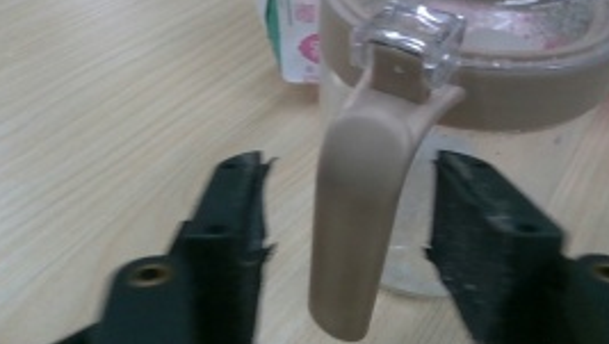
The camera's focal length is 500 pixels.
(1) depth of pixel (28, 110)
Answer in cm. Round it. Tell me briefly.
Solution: Pixel (28, 110) has a depth from the camera of 24 centimetres.
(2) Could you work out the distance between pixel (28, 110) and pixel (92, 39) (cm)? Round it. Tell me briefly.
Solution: The segment joining pixel (28, 110) and pixel (92, 39) has a length of 7 centimetres.
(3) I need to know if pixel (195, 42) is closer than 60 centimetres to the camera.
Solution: yes
